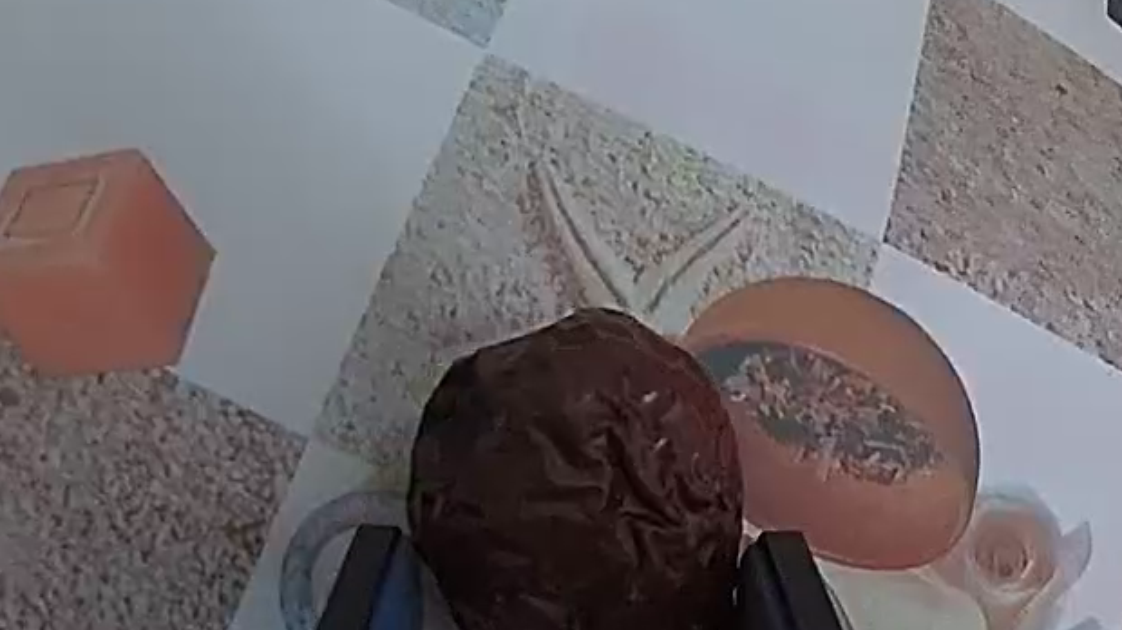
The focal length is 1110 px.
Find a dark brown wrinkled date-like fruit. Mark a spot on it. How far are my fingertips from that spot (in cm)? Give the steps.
Where the fingertips would meet: pixel (563, 553), depth ≈ 13.1 cm
Dark brown wrinkled date-like fruit: pixel (570, 496), depth ≈ 11.0 cm
Ahead = object depth - fingertip depth = 11.0 - 13.1 = -2.1 cm
Right of the fingertips ≈ 0.1 cm
Down from the fingertips ≈ -1.1 cm
Distance = sqrt(ahead^2 + right^2 + down^2) = sqrt((-2.1)^2 + 0.1^2 + (-1.1)^2) = 2.4 cm
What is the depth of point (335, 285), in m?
0.140
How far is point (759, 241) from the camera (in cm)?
16.1
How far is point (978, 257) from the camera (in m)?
0.173
